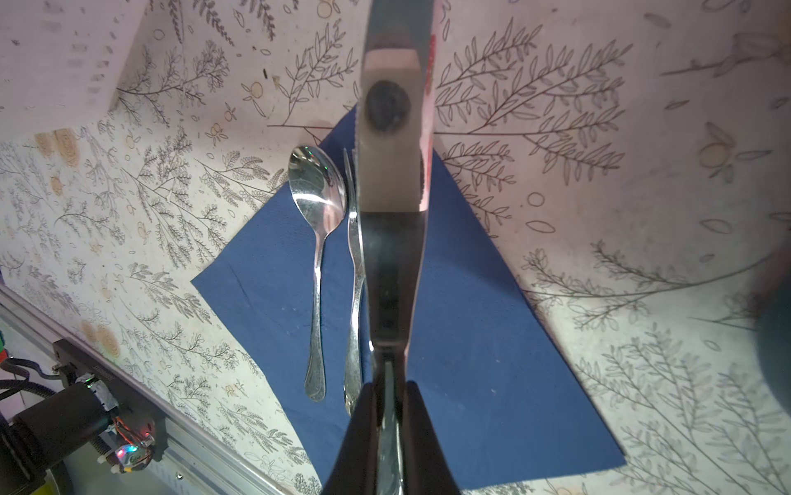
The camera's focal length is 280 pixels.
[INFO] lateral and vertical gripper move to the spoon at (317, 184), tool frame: left 3.6 centimeters / up 4.8 centimeters
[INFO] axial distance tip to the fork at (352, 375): 6.1 centimeters
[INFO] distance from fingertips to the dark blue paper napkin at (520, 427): 9.4 centimeters
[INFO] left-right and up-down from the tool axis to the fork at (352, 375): left 2.3 centimeters / down 6.4 centimeters
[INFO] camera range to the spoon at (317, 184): 14.0 centimeters
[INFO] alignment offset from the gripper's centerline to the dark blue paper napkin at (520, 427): right 6.8 centimeters / down 5.8 centimeters
